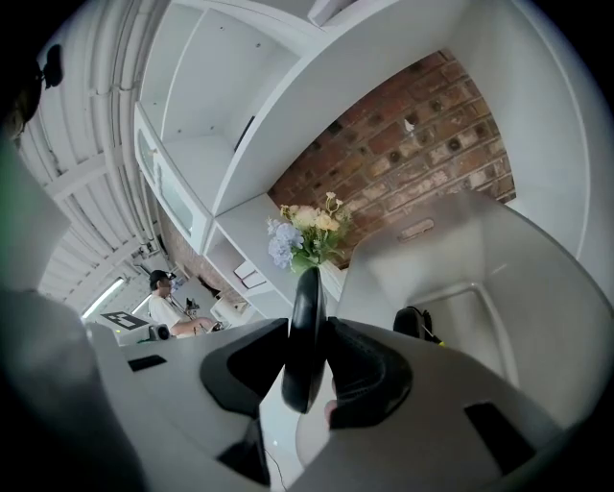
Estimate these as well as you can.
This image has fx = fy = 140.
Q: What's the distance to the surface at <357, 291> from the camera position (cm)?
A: About 23.7 cm
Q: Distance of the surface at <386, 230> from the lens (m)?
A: About 0.286 m
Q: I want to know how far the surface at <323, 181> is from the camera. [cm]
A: About 47.3 cm
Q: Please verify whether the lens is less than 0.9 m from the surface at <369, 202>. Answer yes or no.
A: Yes
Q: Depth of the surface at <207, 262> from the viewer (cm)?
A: About 149.6 cm
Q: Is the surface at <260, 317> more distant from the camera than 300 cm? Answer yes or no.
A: No
